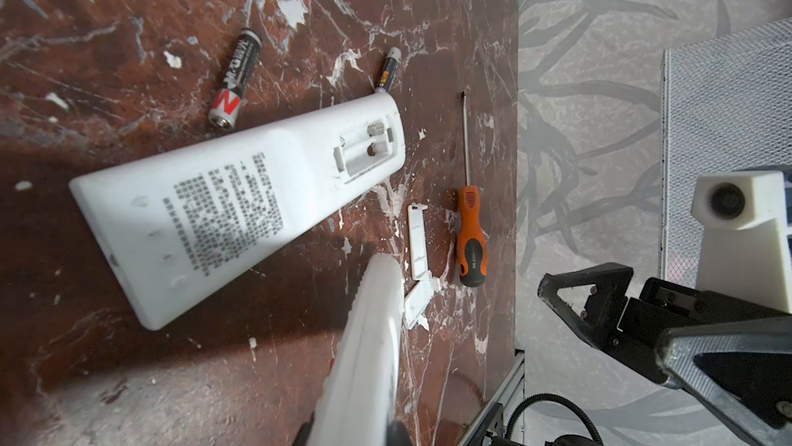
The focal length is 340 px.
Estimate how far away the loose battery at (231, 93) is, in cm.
14.3
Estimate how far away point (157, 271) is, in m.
0.109
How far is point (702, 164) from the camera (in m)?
0.520
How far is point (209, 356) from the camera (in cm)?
14.2
